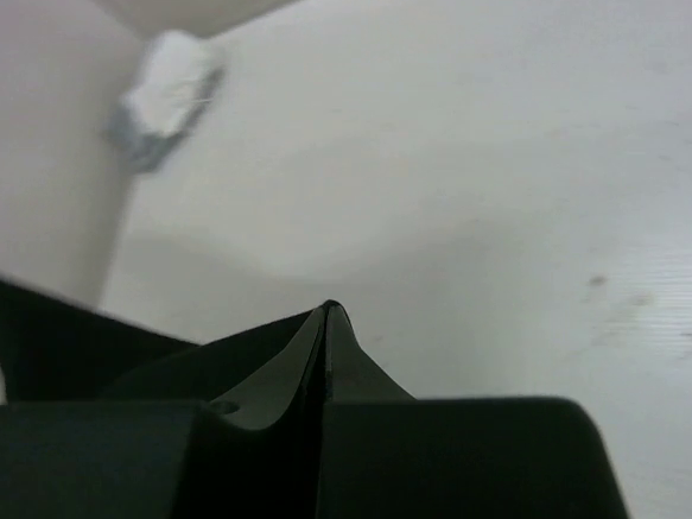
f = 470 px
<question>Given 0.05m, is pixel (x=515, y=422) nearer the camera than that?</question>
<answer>yep</answer>
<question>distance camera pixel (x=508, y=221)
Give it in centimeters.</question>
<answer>41.1cm</answer>
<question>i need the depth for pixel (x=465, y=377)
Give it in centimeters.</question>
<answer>39.5cm</answer>
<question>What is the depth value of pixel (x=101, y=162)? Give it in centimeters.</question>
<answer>83.7cm</answer>
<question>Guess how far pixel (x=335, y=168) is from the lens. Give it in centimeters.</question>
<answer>54.4cm</answer>
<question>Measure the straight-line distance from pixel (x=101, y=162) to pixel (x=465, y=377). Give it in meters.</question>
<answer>0.754m</answer>
